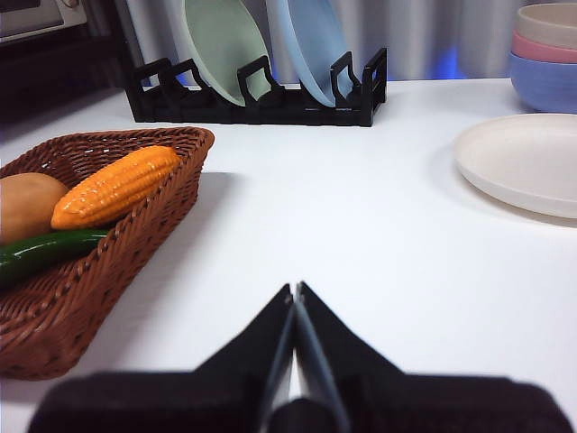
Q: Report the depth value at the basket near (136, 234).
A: About 27.2 cm.
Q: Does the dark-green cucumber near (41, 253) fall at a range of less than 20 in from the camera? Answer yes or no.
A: Yes.
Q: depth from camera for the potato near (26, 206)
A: About 30.8 cm.
